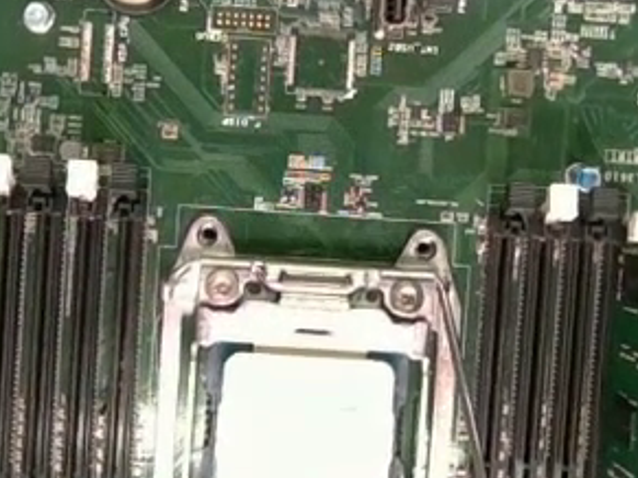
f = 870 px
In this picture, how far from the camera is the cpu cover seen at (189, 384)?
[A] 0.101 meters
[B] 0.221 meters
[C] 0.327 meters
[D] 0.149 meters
B
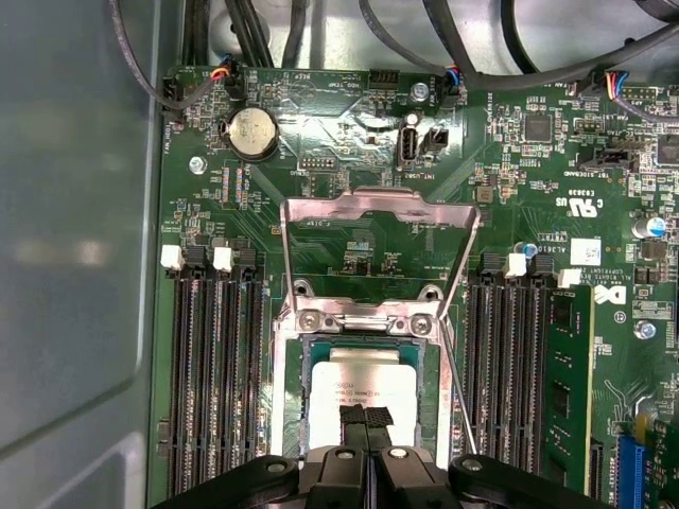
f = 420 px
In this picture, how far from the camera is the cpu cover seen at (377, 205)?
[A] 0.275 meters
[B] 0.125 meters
B
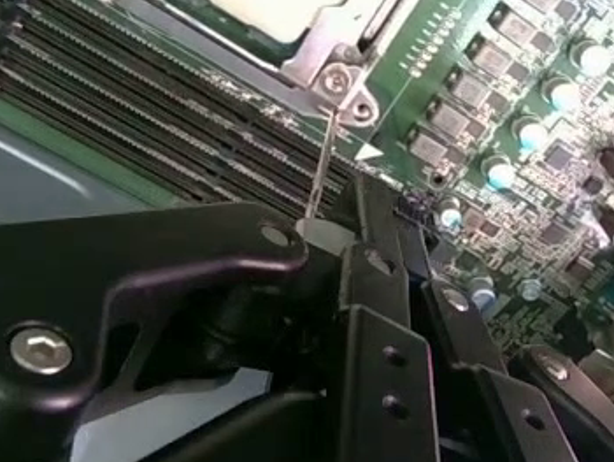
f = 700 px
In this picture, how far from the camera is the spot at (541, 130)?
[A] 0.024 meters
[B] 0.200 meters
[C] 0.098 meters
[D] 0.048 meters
B
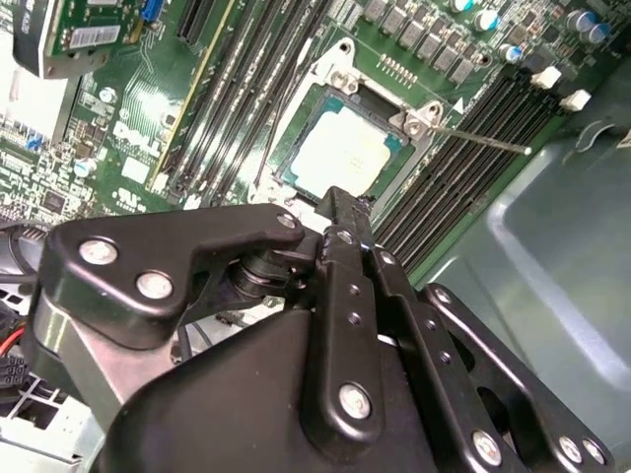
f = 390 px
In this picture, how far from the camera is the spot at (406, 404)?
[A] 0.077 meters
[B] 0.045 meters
A
